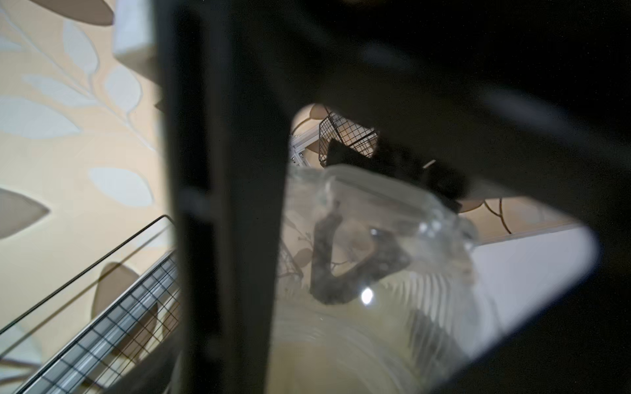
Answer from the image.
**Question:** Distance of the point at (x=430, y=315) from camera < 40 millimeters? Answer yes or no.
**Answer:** no

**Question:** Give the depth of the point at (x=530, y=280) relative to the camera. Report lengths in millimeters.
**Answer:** 417 millimeters

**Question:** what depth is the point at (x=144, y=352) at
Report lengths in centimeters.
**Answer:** 26.1 centimeters

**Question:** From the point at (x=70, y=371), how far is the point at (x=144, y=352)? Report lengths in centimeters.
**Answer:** 6.9 centimeters

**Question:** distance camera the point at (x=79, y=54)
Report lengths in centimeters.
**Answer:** 30.2 centimeters

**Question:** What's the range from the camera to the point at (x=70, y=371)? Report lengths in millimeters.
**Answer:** 200 millimeters

